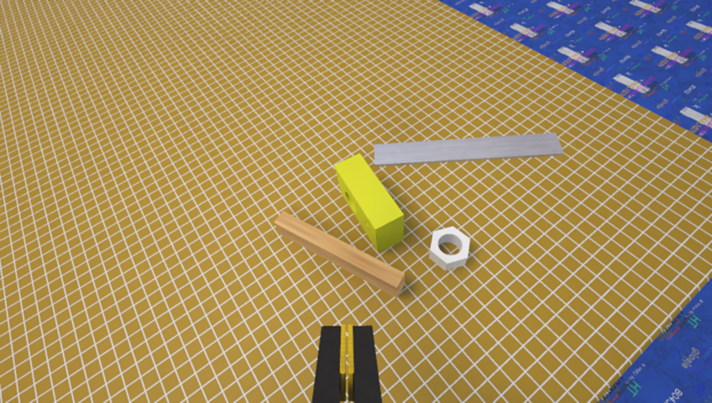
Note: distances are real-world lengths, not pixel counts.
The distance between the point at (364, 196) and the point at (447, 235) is 6.7 centimeters.
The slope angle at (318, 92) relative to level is 0°.
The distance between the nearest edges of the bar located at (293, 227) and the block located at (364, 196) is 1.2 centimeters.
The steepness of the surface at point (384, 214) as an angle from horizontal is 0°.
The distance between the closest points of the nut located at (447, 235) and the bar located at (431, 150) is 7.0 centimeters.
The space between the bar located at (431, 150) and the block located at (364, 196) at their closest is 1.9 centimeters.
